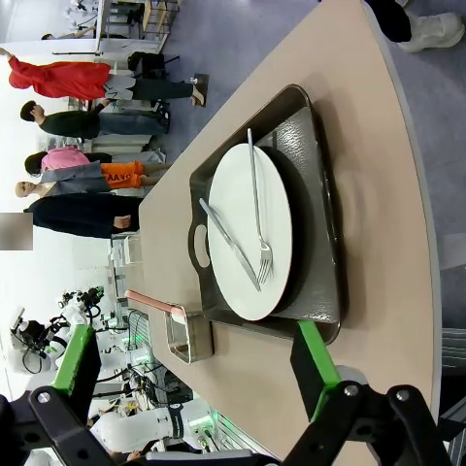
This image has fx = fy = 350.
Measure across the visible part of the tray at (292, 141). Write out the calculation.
Real span ≈ 29.9 cm
Edge pixels: (253, 115), (273, 334)
Span in the image = √((273 − 253)² + (334 − 115)²) = 220 px
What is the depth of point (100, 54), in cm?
345.8
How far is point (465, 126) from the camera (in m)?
0.84
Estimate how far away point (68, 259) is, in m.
4.85
